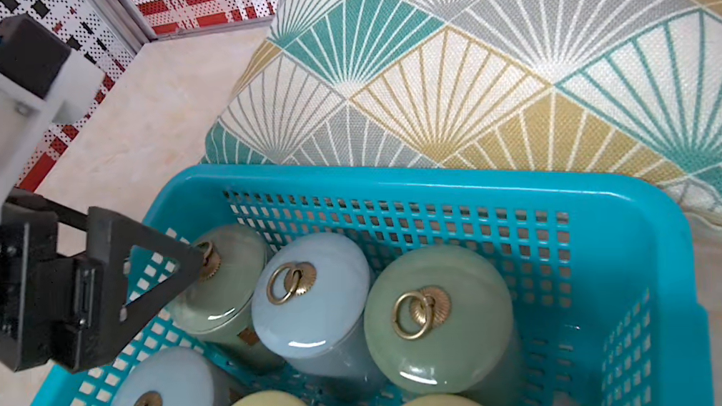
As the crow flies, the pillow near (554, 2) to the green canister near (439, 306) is 16.7cm.
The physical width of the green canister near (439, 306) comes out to 8.2cm.
